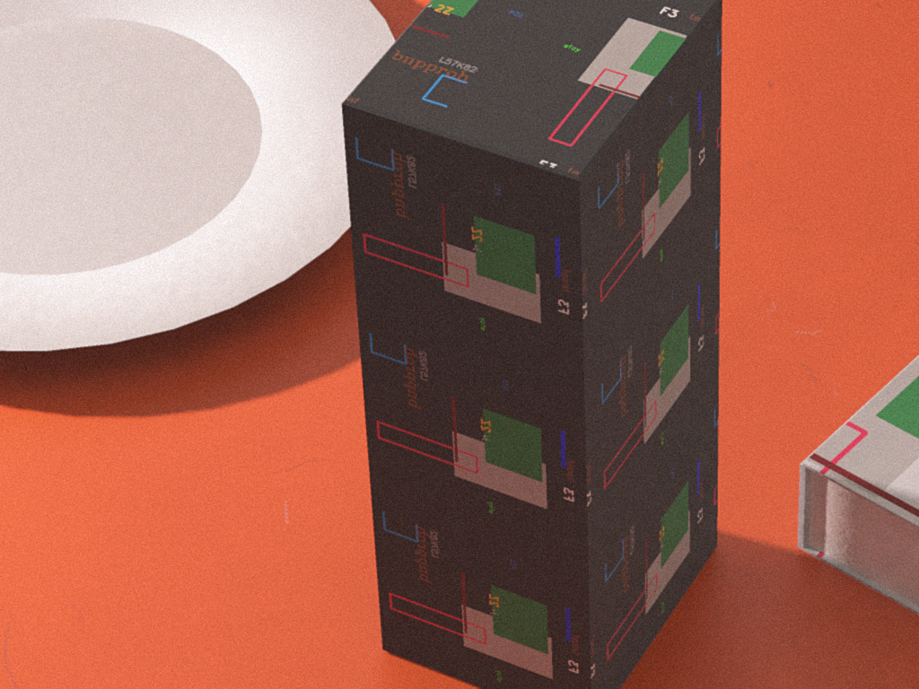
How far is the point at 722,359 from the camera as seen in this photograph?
3.938ft

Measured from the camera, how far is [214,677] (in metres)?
1.114

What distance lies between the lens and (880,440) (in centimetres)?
112.3

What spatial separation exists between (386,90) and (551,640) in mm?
175

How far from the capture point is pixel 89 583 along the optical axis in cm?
114.2

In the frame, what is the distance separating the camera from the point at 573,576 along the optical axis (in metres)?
1.055

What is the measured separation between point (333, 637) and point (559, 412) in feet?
0.459

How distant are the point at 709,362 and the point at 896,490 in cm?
6.8

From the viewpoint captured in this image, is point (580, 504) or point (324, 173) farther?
point (324, 173)

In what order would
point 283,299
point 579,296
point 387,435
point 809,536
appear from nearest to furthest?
point 579,296 < point 387,435 < point 809,536 < point 283,299

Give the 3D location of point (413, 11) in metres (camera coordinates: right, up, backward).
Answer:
(-0.015, 0.111, -1.329)

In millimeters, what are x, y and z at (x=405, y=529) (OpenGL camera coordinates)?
(-15, -50, -1078)

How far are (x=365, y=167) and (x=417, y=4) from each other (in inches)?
13.59

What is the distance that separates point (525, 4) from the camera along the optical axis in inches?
39.66

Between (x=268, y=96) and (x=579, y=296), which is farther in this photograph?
(x=268, y=96)

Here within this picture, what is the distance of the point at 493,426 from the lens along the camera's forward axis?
1.032 m

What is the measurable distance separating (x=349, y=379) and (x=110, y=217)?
10.5 cm

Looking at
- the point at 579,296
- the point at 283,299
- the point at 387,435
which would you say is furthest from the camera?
the point at 283,299

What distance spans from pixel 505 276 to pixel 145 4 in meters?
0.366

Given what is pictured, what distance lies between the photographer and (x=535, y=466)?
3.392ft

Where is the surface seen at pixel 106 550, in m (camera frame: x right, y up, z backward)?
(-0.102, -0.059, -1.151)

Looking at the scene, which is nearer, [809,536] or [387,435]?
[387,435]

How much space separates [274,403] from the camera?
119.4 centimetres
